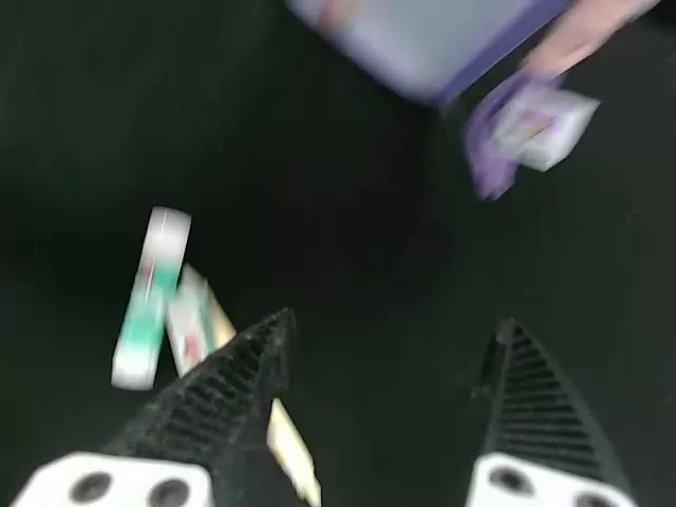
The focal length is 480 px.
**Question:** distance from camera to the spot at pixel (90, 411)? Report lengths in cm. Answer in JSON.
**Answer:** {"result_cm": 24.0}

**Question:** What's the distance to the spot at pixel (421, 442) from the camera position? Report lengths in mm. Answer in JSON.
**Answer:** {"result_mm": 291}

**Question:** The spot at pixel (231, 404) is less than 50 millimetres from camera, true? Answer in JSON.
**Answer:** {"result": false}

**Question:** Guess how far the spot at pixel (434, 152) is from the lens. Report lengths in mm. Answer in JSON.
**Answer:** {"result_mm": 319}

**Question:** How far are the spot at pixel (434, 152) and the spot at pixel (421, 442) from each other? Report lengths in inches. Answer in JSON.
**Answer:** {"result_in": 7.2}

